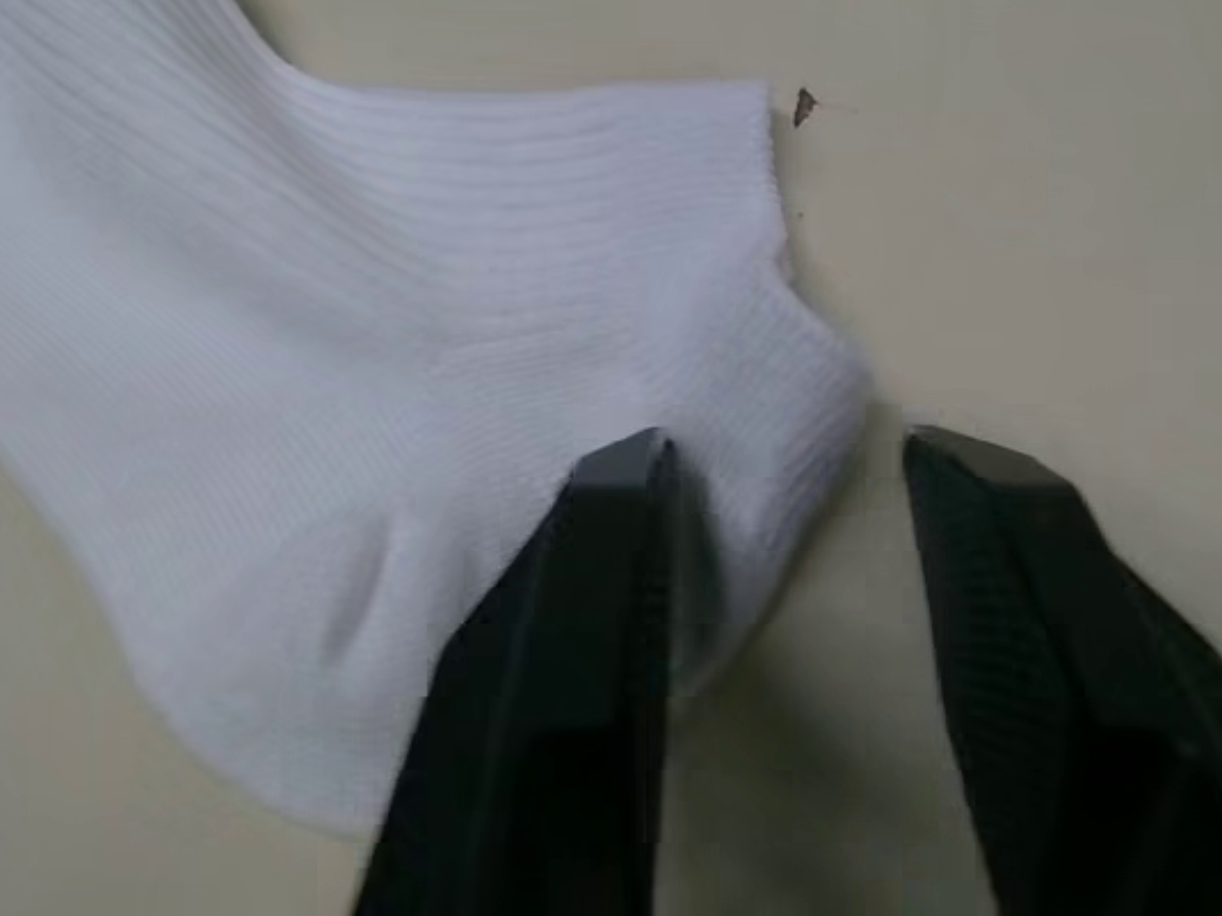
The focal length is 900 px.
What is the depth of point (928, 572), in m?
0.09
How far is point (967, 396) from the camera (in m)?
0.11
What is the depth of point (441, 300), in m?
0.11
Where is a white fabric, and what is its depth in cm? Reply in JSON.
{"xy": [316, 327], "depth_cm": 10.9}
